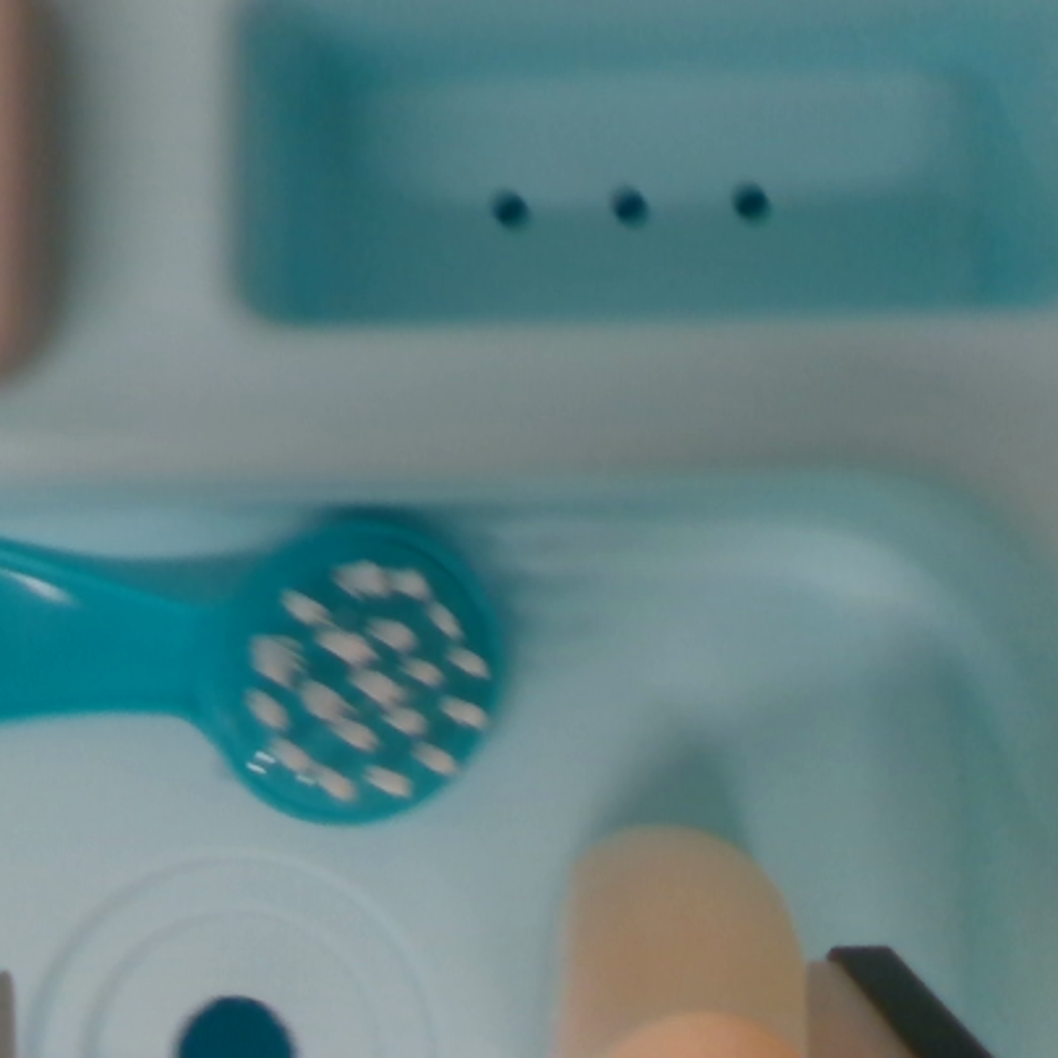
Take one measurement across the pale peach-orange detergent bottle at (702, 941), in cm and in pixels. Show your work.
Actual span ~ 2.7 cm
Edge pixels: (568, 941), (798, 941)
Span in pixels = 798 - 568 = 230 px
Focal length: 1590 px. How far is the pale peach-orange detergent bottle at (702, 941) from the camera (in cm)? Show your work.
Depth = focal length * actual span / span in pixels = 1590 * 2.7 / 230 = 18.7 cm
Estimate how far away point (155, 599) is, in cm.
22.3
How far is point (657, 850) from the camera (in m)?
0.21
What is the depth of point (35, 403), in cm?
17.3
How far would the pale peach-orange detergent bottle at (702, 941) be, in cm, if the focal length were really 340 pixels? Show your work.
Depth = focal length * actual span / span in pixels = 340 * 2.7 / 230 = 4.0 cm
